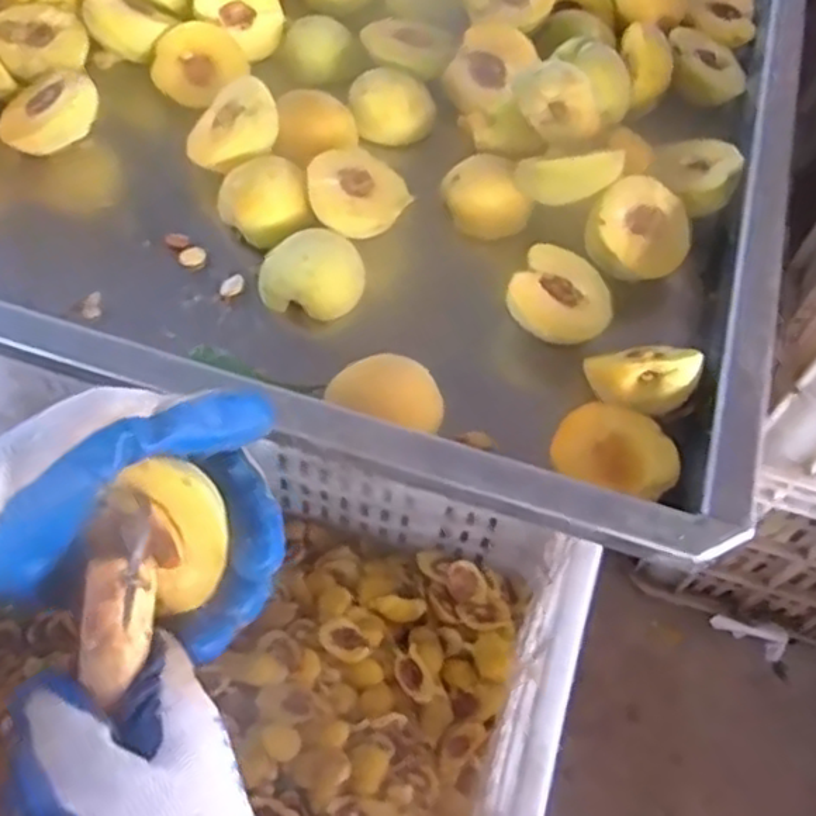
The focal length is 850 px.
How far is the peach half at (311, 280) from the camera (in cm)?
48.5
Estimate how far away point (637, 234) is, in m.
0.488
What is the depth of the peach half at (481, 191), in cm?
52.6
